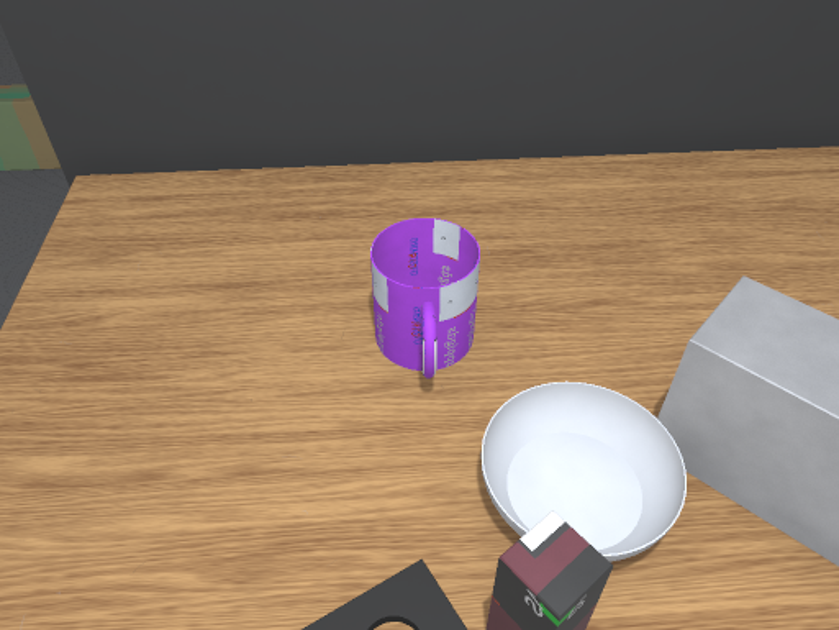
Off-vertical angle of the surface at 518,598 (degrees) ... 0 deg
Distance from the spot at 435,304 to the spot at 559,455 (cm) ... 13.5 cm
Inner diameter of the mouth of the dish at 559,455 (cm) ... 12.5 cm
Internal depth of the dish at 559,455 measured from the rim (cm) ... 3.3 cm
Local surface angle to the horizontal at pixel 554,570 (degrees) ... 0 deg
